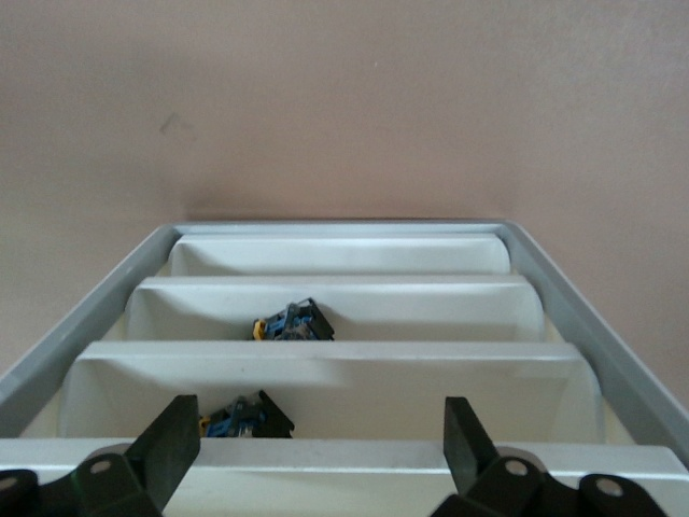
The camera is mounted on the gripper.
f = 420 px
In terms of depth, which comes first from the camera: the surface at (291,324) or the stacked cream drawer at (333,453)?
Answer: The stacked cream drawer at (333,453), it seems.
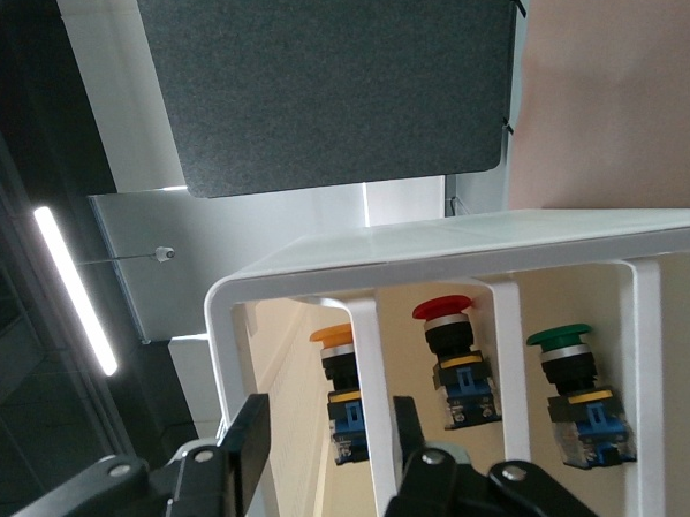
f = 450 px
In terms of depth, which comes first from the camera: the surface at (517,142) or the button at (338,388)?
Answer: The button at (338,388), it seems.
